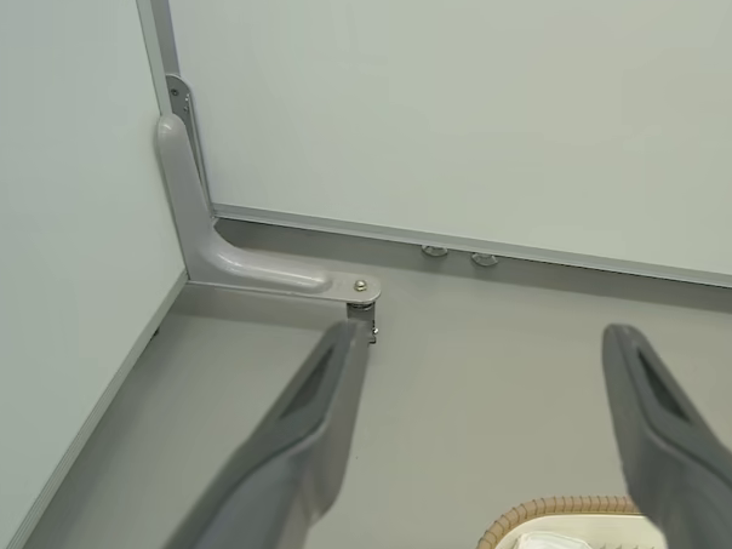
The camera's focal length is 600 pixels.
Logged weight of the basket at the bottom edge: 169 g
[request] Give the depth of the basket located at (x=539, y=513) relative to the camera. [inches]
[reply] 15.1
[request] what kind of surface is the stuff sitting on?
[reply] It's a plain, smooth grey surface with pale upright panels around it.
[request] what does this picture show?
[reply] A gripper's view of a grey surface bordered by pale panels, with a corner bracket and part of a basket in sight.
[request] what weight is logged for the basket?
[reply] 169 g
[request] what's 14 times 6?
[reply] 14 times 6 is 84.
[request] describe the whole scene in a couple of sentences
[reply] Two grey gripper fingers reach in from the bottom over a plain grey surface, with pale panels standing at the left and back. A grey L-shaped bracket sits at the corner where the panels meet. Part of a basket with a tan woven rim shows at the bottom edge.
